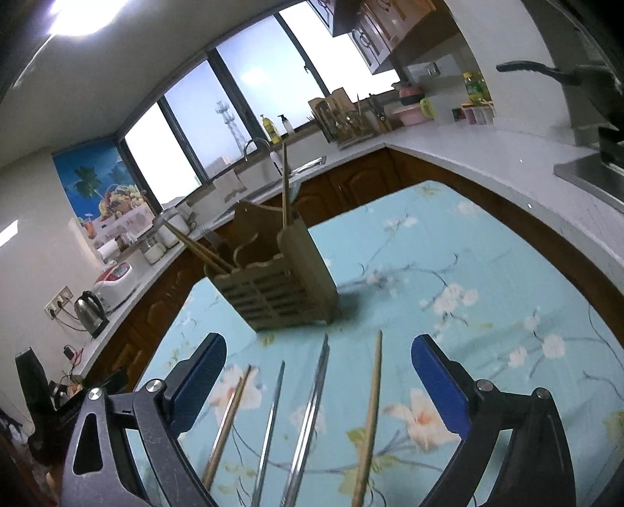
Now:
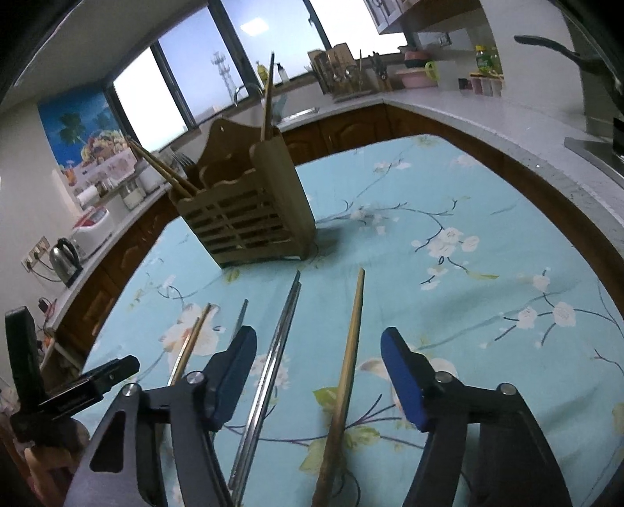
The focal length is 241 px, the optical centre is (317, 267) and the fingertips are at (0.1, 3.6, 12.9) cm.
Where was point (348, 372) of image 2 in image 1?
[373, 414]
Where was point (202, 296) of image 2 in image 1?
[242, 358]
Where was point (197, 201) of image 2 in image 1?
[233, 278]
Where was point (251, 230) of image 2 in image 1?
[282, 302]
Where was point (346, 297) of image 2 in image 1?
[368, 356]
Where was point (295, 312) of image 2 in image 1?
[326, 371]
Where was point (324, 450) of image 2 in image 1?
[356, 475]
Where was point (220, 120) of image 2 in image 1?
[243, 202]
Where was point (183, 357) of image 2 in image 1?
[230, 412]
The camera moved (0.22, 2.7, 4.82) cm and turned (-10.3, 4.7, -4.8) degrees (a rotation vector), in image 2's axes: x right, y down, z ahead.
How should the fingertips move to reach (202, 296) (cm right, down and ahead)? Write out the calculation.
Same point in image 1: (242, 358)
Lens distortion: too large to triangulate
Depth ≈ 29.4 cm
Right of the camera ≈ -15.2 cm
Down from the camera ≈ 3.8 cm
Offset = (right, down, depth) - fingertips = (-15.2, 3.8, 29.4) - (0.1, 3.6, 12.9) = (-15.3, 0.2, 16.5) cm
If I closed now, would that point be between the fingertips? no
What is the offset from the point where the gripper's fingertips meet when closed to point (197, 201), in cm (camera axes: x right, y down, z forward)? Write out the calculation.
Same point in image 1: (233, 278)
Lens distortion: too large to triangulate
Depth ≈ 24.8 cm
Right of the camera ≈ -13.9 cm
Down from the camera ≈ -7.7 cm
Offset = (right, down, depth) - fingertips = (-13.9, -7.7, 24.8) - (0.1, 3.6, 12.9) = (-14.0, -11.3, 11.9) cm
If I closed now, would that point be between the fingertips? no
